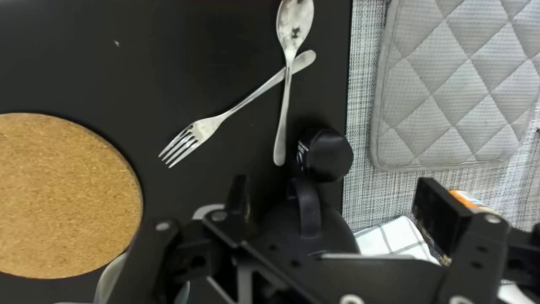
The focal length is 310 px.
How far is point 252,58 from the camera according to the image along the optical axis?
0.305 meters

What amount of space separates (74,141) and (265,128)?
18.6cm

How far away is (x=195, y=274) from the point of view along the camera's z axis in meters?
0.115

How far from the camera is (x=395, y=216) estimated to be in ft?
1.292

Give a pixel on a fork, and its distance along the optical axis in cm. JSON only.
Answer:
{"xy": [204, 128], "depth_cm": 32.2}

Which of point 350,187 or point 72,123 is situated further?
point 350,187

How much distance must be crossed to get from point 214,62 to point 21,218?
0.252 m

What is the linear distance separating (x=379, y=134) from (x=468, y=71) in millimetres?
111

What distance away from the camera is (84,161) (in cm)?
30.6

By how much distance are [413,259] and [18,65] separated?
0.338 m

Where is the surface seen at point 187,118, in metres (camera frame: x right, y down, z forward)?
(-0.086, -0.036, 0.316)

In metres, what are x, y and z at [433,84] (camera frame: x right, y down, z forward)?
(0.170, -0.073, 0.327)

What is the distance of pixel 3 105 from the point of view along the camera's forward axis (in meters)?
0.282

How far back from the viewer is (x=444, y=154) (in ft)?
1.181

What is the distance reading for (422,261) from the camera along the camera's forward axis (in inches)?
3.73

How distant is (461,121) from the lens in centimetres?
34.7

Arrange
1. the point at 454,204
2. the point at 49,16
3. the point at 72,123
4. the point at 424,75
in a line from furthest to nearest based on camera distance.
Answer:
the point at 424,75 > the point at 72,123 > the point at 49,16 > the point at 454,204

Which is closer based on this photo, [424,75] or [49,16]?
[49,16]

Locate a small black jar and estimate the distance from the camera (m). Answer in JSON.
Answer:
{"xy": [329, 153], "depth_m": 0.305}
